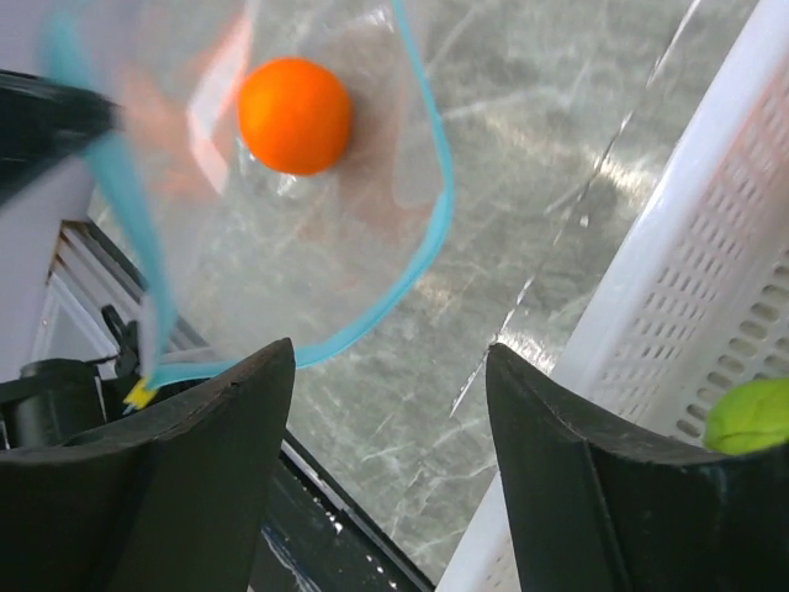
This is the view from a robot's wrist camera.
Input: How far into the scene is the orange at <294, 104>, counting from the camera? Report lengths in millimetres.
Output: 316 mm
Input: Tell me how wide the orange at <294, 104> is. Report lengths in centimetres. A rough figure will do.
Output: 8 cm
